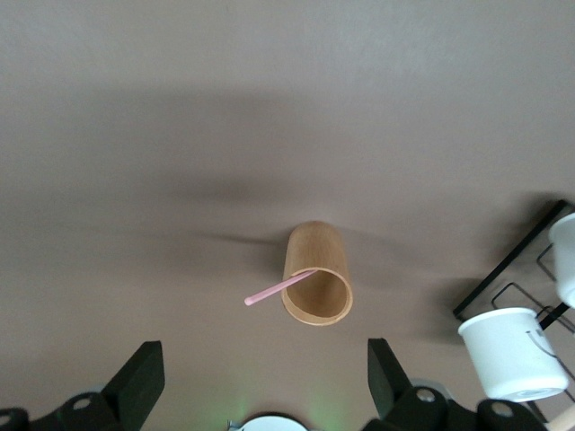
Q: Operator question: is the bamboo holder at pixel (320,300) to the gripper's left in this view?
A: no
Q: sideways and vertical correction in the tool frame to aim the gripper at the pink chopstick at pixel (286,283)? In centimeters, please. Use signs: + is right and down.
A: (0.9, 3.4)
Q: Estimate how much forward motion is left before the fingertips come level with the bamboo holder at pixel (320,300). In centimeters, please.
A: 27.1
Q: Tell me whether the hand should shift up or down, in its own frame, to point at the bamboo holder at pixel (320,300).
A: down
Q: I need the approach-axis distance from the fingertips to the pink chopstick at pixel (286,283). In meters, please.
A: 0.201
